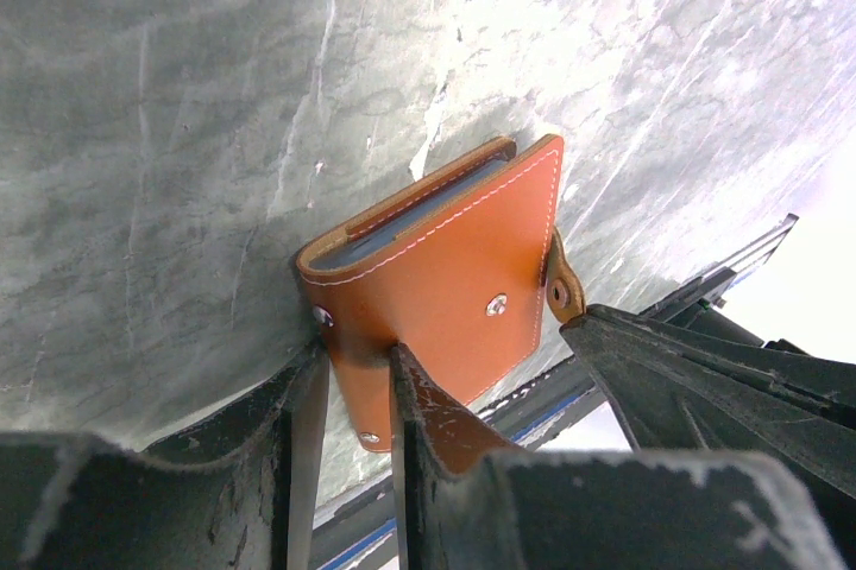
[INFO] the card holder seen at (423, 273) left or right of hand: right
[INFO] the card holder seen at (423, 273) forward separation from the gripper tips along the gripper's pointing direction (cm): 0.6
